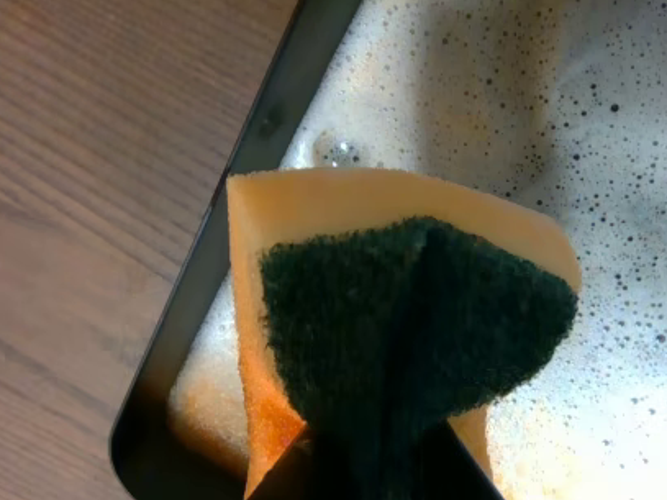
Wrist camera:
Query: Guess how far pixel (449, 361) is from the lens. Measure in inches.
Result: 3.1
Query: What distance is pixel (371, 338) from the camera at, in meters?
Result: 0.076
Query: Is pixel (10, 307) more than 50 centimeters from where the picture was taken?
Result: No
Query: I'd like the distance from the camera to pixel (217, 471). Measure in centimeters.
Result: 21.6
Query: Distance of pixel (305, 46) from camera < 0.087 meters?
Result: No
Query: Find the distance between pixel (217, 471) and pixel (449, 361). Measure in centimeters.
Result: 16.8
